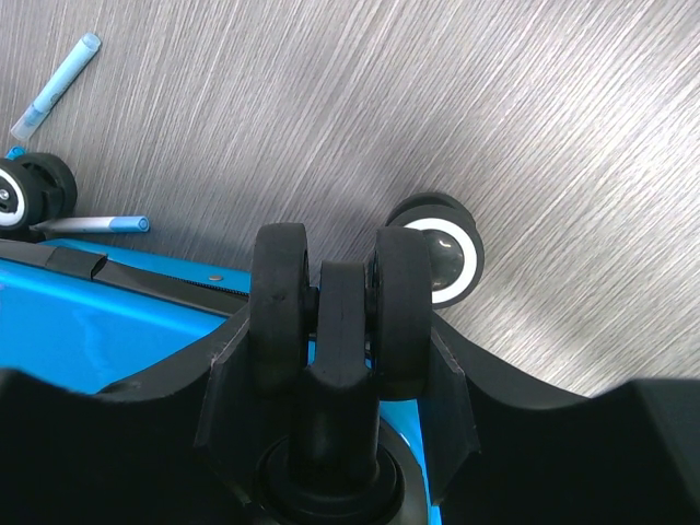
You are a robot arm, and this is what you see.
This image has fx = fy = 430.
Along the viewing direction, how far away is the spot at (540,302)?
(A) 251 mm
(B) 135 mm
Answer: A
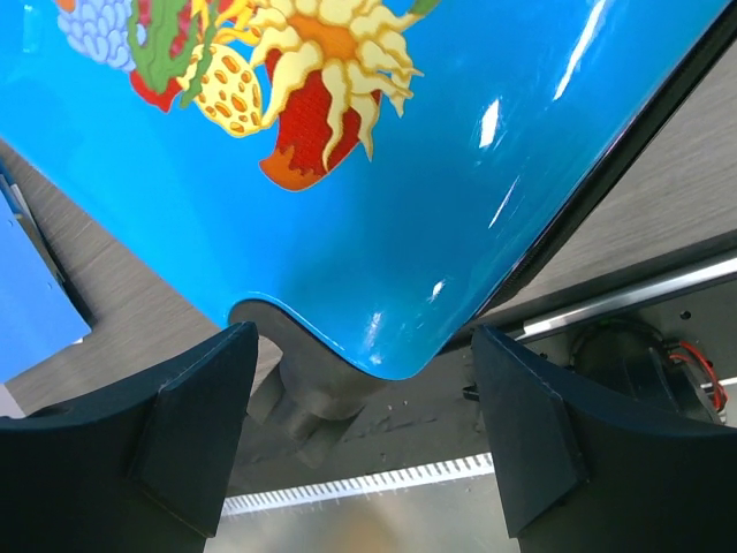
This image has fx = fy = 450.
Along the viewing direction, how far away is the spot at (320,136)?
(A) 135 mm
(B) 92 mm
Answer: A
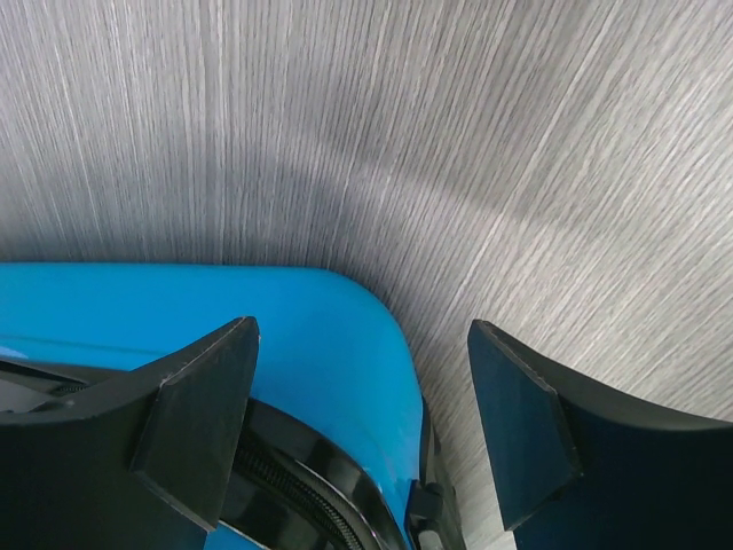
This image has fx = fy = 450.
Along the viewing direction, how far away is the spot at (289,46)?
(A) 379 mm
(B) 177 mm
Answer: B
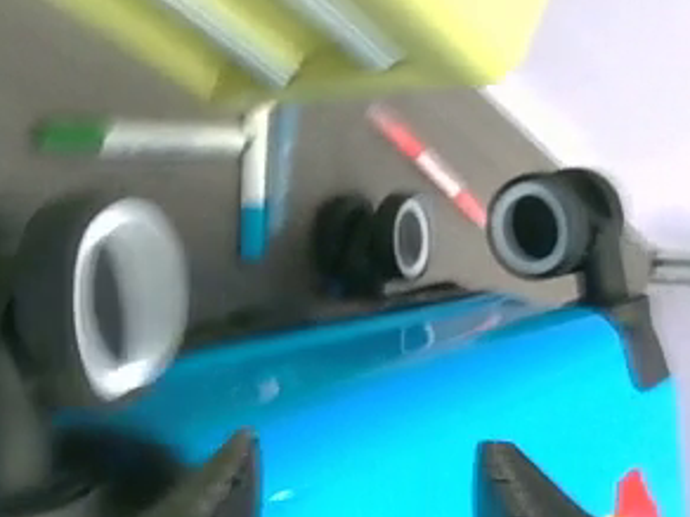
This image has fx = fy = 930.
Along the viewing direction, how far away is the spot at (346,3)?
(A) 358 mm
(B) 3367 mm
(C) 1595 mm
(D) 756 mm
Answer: A
